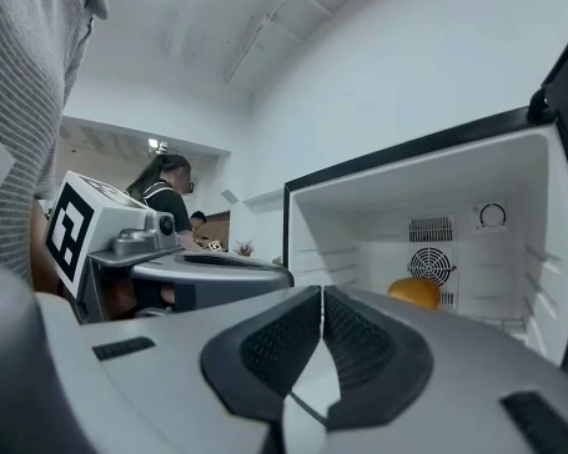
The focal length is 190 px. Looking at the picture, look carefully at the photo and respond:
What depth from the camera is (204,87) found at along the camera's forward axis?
2122 mm

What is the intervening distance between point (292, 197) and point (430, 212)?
10.95 inches

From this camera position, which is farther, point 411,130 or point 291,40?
point 291,40

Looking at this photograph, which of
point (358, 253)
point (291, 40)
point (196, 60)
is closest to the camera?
point (358, 253)

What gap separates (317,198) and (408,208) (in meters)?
0.204

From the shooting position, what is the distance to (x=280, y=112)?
1744 millimetres

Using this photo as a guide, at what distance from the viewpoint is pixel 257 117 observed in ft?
7.304

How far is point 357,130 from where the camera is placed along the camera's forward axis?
963 millimetres

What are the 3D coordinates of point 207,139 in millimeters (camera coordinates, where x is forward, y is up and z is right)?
(2206, 1077, -1000)

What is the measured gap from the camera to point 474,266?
23.3cm

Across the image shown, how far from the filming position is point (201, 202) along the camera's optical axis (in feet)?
11.627

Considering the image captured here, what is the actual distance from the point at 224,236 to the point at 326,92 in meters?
2.184

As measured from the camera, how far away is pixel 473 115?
436 mm

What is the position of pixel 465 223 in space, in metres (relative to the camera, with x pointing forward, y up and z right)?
(0.250, -0.007, 0.324)

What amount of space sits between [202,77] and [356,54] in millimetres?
2201

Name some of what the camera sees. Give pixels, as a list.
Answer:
- orange food (415, 291)

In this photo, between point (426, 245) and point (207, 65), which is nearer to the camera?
point (426, 245)

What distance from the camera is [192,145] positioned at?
221.2 cm
